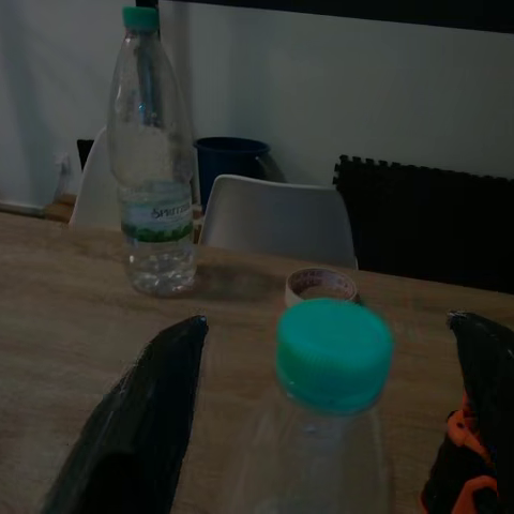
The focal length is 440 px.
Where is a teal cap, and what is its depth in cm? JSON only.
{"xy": [141, 18], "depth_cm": 36.7}
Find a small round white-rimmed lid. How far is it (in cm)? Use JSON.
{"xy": [321, 285], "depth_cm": 54.1}
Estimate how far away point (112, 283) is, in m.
0.504
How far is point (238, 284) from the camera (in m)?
0.521
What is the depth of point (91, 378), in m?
0.365
